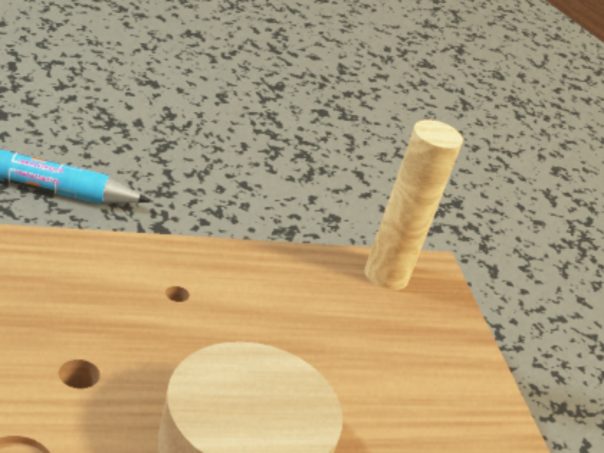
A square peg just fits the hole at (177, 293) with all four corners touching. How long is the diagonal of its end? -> Approx. 0.9 centimetres.
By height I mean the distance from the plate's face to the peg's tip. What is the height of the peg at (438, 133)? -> Approx. 6.7 centimetres.
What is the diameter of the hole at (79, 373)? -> Approx. 1.3 centimetres.
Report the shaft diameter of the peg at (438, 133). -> Approx. 1.8 centimetres.
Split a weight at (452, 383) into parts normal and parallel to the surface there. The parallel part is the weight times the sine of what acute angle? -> Approx. 0°.
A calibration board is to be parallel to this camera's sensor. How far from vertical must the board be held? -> Approx. 34°.
